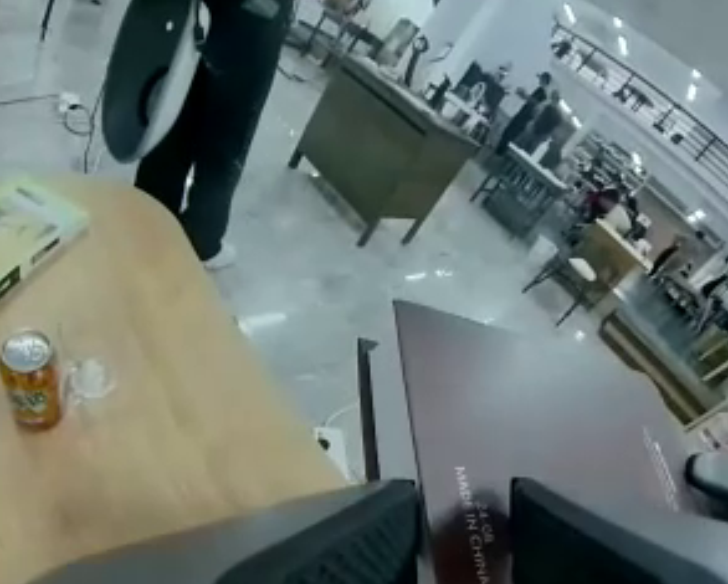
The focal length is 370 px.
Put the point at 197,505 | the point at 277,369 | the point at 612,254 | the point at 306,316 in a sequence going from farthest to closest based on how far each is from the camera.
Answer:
the point at 612,254 > the point at 306,316 > the point at 277,369 > the point at 197,505

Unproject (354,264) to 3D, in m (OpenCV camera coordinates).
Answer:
(-0.053, -0.139, 1.928)

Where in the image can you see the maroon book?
(545, 416)

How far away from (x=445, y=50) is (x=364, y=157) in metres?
3.734

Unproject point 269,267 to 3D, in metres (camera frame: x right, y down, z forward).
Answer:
(-0.395, -0.103, 1.600)

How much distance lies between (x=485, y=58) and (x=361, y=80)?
131.11 inches

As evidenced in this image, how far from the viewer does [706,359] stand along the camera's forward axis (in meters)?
3.410

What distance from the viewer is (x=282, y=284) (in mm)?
1555

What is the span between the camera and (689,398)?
8.520 feet

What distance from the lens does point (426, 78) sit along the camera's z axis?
4.716m

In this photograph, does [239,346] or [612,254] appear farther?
[612,254]

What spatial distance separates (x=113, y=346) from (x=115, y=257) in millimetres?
200

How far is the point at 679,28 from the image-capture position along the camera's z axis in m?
2.439

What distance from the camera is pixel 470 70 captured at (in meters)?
4.390

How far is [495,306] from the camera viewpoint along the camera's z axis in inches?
93.88

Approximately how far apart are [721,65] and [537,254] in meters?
2.830

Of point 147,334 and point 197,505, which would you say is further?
point 147,334

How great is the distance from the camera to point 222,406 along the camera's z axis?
55.5cm
